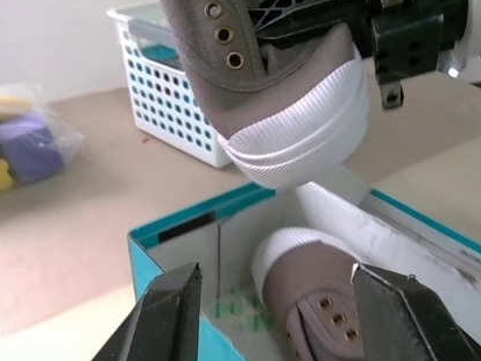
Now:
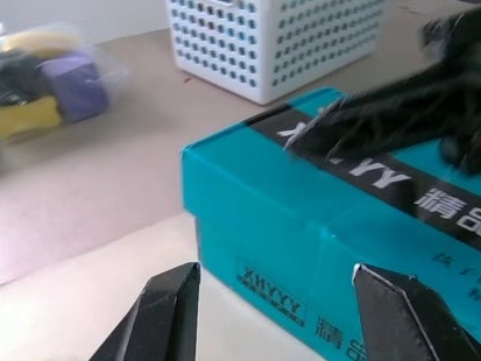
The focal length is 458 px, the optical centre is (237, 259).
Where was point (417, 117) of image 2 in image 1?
moved
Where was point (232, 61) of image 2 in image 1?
[188, 125]
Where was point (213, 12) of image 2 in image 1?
[169, 79]
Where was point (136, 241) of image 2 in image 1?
[82, 314]
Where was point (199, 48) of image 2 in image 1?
[157, 111]
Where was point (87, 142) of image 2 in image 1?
[39, 206]
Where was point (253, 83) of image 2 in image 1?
[208, 147]
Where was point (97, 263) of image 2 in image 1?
[38, 339]
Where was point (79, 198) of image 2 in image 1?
[25, 266]
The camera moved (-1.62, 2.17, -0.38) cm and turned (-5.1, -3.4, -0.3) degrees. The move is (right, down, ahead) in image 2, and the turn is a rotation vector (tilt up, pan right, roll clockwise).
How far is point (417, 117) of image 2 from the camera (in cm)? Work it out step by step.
In image 1: it moved, so can't triangulate
Depth ≈ 18.6 cm
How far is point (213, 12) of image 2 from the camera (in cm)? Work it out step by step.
In image 1: (169, 79)
Lens distortion: too large to triangulate
Depth ≈ 42.4 cm
